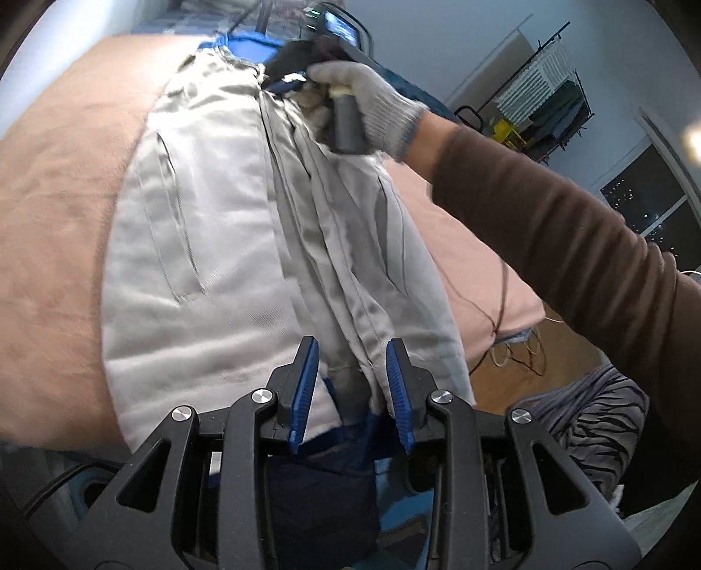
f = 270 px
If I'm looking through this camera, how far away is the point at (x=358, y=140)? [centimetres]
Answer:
21.1
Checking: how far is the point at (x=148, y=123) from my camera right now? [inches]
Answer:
7.2
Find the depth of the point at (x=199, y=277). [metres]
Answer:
0.162
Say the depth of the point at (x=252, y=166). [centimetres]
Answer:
23.3
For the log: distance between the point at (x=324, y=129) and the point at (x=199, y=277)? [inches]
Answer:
7.0
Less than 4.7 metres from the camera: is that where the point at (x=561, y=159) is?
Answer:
yes
